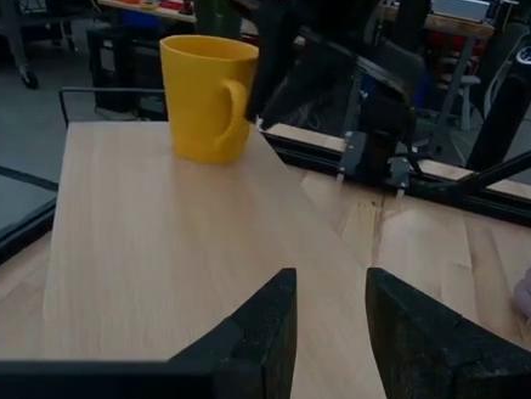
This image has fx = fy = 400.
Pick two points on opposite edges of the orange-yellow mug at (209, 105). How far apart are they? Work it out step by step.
Physical size ≈ 11.4 cm
Opposite edges: (209, 37), (209, 162)
Size in the image = 162 − 37 = 125 px
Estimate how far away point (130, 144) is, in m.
0.367
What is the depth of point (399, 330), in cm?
7.9
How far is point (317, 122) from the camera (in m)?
3.207
